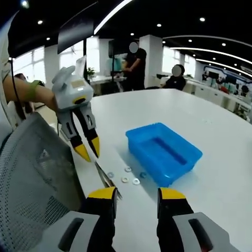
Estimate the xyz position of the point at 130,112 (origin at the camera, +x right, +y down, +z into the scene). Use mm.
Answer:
(21, -68, 541)

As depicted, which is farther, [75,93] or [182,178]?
[182,178]

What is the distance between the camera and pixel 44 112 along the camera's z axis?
2.805 meters

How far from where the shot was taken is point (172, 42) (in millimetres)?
3518

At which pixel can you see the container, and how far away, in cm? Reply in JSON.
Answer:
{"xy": [164, 151], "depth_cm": 29.1}

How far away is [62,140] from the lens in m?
0.307

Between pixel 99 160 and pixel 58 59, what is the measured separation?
14.402 ft

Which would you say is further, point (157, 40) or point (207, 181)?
point (157, 40)

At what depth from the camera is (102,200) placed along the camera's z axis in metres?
0.072

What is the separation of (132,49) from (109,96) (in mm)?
1453

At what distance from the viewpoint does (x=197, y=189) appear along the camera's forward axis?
0.177 metres

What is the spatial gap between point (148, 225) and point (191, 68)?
7.270 meters

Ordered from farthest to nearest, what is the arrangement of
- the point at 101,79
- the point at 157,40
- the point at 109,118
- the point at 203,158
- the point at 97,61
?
the point at 97,61 > the point at 157,40 > the point at 101,79 > the point at 109,118 > the point at 203,158

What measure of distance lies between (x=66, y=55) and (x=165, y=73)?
422.6 centimetres

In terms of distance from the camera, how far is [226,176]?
185 mm

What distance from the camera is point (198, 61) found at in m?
4.831

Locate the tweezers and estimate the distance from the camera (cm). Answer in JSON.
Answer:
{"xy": [106, 181], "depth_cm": 21.7}

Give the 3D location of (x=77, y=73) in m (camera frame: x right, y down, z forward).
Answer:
(-0.442, -0.482, 0.860)

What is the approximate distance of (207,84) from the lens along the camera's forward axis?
149.16 inches
